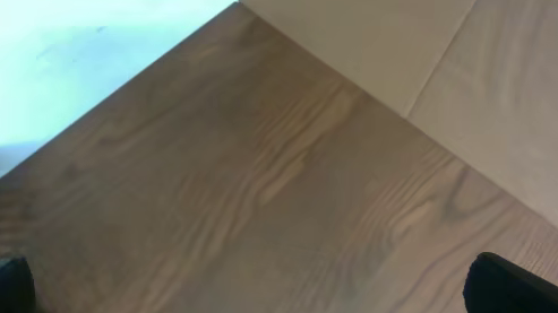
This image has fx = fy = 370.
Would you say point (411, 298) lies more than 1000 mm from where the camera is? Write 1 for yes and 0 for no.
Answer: 0
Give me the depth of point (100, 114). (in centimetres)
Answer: 64.2 cm.
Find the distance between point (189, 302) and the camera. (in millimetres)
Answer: 510 mm.
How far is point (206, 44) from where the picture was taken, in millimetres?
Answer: 708 mm.
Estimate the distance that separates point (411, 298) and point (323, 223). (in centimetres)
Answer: 15.5 cm.
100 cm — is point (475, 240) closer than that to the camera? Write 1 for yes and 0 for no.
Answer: 1
